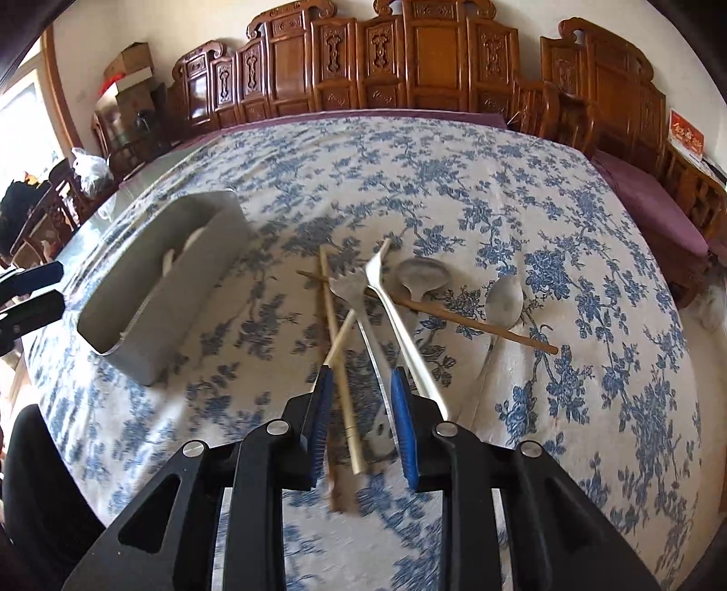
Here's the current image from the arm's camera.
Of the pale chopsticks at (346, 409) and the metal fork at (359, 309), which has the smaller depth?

the pale chopsticks

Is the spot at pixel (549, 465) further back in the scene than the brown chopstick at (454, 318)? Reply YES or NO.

NO

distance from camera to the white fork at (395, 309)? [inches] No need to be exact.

around 8 in

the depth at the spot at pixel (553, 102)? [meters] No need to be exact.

around 0.40 m

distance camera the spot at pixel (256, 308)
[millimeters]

around 221 mm

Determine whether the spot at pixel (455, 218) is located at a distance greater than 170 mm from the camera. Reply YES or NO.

YES

